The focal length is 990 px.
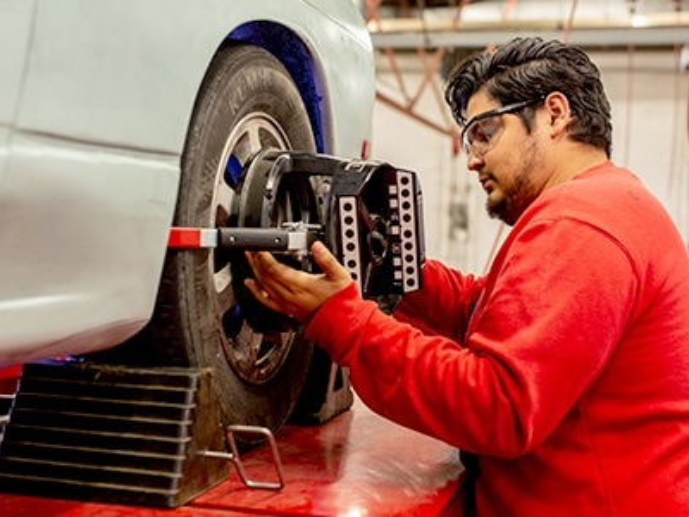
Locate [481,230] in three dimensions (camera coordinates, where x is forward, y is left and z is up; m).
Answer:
(13.99, -1.92, 0.40)

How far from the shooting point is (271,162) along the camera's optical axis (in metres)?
1.84

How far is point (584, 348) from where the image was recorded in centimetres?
157

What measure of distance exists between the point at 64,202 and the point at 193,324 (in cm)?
44

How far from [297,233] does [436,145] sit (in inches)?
496

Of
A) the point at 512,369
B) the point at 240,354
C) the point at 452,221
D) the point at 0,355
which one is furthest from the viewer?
the point at 452,221

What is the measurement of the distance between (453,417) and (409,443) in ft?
1.76

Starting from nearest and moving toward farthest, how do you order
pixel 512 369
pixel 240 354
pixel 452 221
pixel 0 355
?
pixel 0 355 < pixel 512 369 < pixel 240 354 < pixel 452 221

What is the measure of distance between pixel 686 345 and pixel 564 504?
347mm

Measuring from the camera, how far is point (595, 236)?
162 cm

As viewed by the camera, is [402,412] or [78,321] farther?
[402,412]

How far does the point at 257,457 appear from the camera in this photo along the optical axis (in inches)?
71.7

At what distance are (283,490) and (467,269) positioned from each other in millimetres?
12527

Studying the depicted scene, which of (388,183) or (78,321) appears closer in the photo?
(78,321)

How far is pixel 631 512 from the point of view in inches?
64.8

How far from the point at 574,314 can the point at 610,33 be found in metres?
6.42

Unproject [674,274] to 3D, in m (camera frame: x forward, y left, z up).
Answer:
(1.72, -0.56, -0.03)

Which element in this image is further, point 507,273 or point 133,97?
point 507,273

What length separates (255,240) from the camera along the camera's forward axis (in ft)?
5.33

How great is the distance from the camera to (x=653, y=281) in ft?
5.50

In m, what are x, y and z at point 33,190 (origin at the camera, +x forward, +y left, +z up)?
(1.15, 0.37, 0.08)

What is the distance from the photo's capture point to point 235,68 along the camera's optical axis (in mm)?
1727

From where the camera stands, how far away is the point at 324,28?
2.12 m
